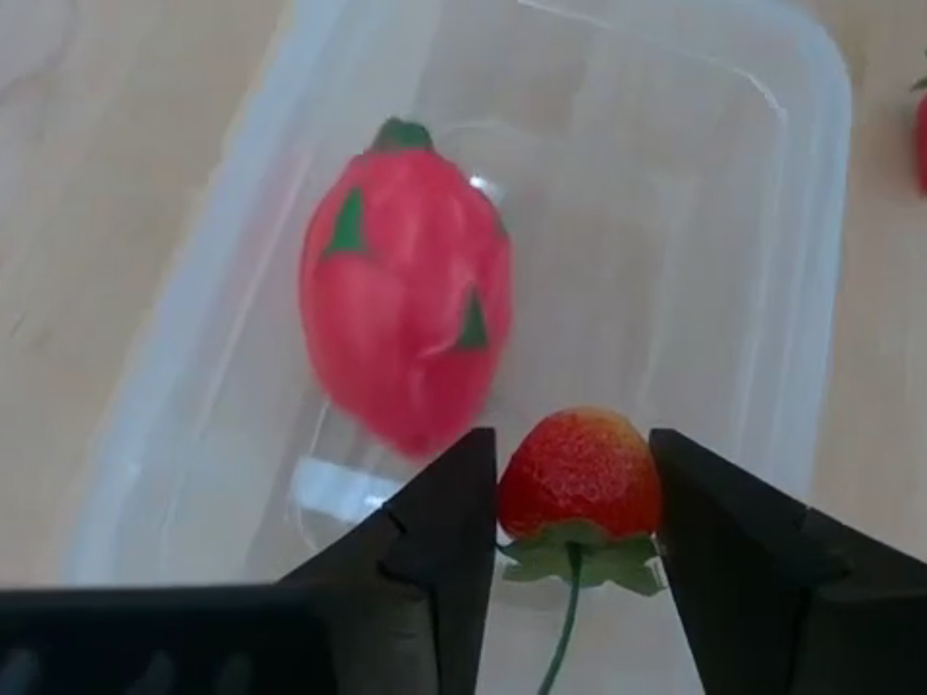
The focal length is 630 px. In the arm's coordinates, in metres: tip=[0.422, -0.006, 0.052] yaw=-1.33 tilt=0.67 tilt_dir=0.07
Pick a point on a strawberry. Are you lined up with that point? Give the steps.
Strawberry: at (580, 477)
Where the gripper would land, going straight down: (580, 461)
Offset right in the image: about -0.003 m
Offset up in the image: about -0.005 m
Image right, in the arm's axes = (cos(yaw), sin(yaw)) = (cos(-1.33), sin(-1.33)) = (0.238, -0.971)
Image up, in the arm's axes = (-sin(yaw), cos(yaw)) = (0.971, 0.238)
Move = offset right * image right + offset up * image up = -0.003 * (0.238, -0.971) + (-0.005) * (0.971, 0.238) = (-0.006, 0.002) m
New position = tip + move = (0.422, -0.006) + (-0.006, 0.002) = (0.416, -0.004) m
Length of the move = sqrt((-0.006)^2 + 0.002^2) = 0.006 m
Lined up (within 0.02 m)? 0.006 < 0.02, so yes
